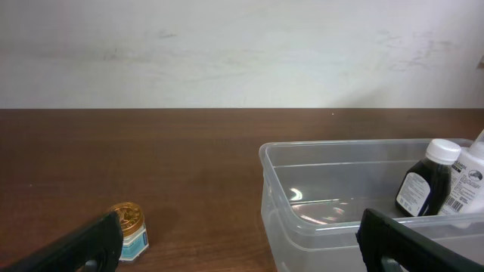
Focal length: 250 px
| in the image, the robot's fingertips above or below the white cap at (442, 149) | Below |
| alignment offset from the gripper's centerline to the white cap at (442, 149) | Right: 23.6 centimeters, down: 6.8 centimeters |
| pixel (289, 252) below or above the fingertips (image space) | Below |
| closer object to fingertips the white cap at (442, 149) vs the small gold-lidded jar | The small gold-lidded jar |
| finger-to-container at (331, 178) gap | 26.7 centimeters |
